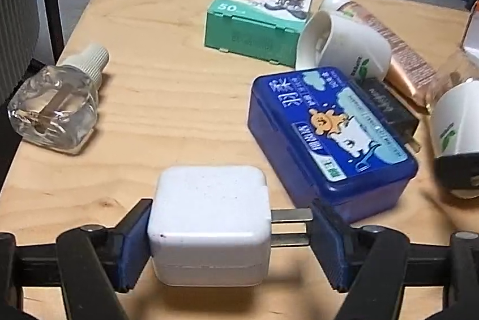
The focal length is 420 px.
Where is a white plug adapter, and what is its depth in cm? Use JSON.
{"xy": [210, 232], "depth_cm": 12.6}
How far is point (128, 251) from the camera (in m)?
0.109
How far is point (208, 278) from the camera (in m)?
0.134
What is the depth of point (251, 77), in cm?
29.5
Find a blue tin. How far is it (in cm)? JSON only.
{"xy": [329, 136], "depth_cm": 20.3}
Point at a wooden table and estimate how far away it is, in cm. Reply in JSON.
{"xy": [150, 122], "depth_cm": 25.0}
